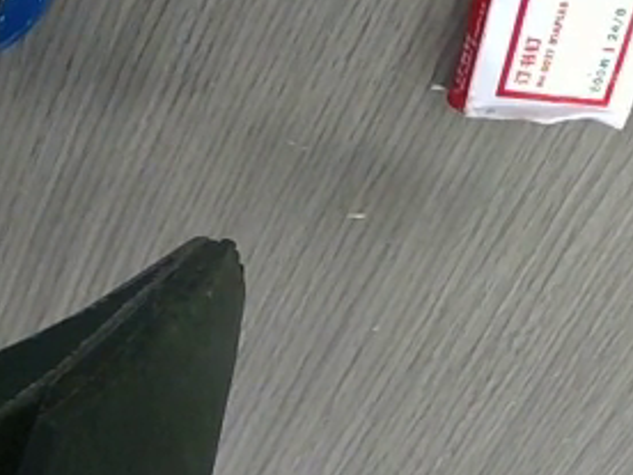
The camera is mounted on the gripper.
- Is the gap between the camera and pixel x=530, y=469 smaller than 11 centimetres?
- No
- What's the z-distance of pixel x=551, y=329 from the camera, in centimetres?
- It's roughly 23.3 centimetres from the lens.
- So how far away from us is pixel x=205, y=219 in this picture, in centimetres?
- About 20.0 centimetres.
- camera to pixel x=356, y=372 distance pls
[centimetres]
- 23.0 centimetres, roughly.
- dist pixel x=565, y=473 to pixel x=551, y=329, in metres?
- They're about 0.056 metres apart.
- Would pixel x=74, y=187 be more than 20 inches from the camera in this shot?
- No
